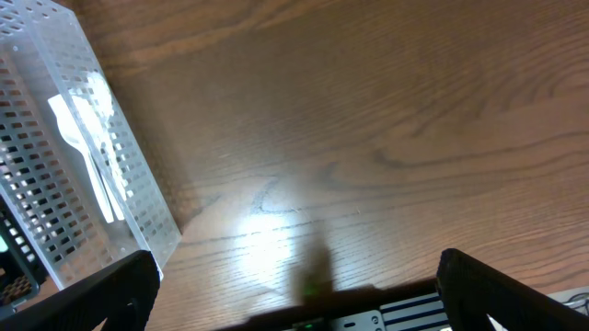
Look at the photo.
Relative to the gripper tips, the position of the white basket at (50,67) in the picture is higher.
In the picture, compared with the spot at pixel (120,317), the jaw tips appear higher.
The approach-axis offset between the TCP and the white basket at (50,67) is 8.7 in.
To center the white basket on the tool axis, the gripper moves 9.1 in to the left and 1.5 in up.
